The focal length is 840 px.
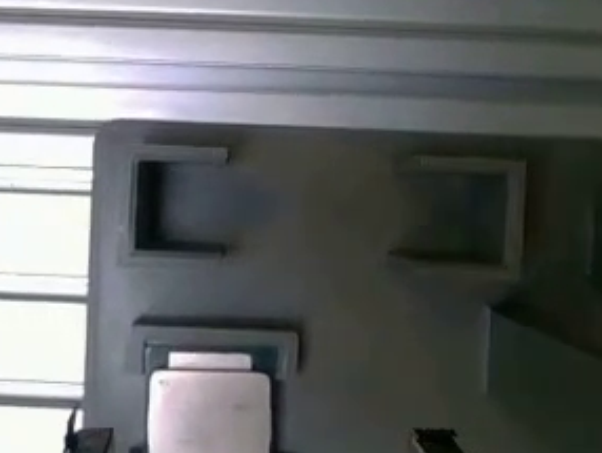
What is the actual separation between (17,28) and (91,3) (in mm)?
28

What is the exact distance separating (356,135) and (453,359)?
87 millimetres

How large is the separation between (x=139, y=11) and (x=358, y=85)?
8.4cm

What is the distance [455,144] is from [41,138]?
0.150 metres

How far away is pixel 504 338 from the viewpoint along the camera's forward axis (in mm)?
295

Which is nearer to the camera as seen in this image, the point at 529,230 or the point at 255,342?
the point at 255,342

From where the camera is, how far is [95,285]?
0.961 feet

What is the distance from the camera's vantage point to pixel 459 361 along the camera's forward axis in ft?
1.016

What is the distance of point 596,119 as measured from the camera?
315mm

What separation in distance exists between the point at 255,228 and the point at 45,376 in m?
0.095

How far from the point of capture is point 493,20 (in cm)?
30.9

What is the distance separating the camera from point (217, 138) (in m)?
0.296

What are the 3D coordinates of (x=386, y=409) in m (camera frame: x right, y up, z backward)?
(0.030, -0.066, -0.308)

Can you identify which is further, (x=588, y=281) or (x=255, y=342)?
(x=588, y=281)

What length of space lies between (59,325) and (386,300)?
11.9 cm

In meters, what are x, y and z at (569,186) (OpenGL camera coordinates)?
(0.095, 0.015, -0.311)

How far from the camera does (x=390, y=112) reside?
30.6cm

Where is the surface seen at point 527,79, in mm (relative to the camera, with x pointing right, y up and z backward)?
(81, 54, -312)

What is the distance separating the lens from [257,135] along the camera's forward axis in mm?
298

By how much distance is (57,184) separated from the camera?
0.297 metres
